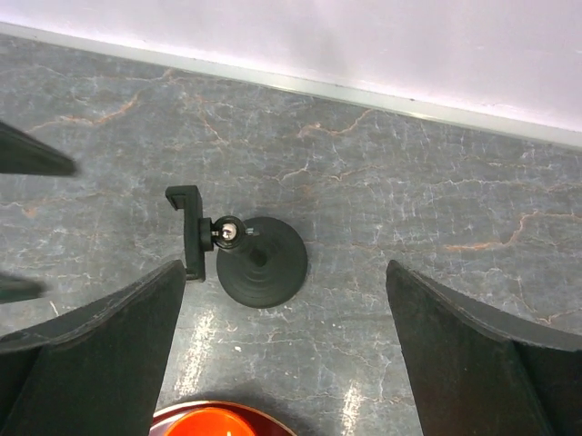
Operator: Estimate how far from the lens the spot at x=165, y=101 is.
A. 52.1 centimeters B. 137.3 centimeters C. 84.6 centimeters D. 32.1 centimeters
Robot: A.
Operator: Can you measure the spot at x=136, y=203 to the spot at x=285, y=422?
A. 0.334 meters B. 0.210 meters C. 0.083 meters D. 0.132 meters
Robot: A.
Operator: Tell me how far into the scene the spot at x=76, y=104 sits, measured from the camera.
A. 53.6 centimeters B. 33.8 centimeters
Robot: A.
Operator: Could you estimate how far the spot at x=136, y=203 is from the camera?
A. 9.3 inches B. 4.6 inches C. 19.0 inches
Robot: C.
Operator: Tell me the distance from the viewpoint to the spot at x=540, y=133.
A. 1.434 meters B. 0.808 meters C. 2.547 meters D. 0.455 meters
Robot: D.
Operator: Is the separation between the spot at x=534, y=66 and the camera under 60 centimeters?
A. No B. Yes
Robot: B.
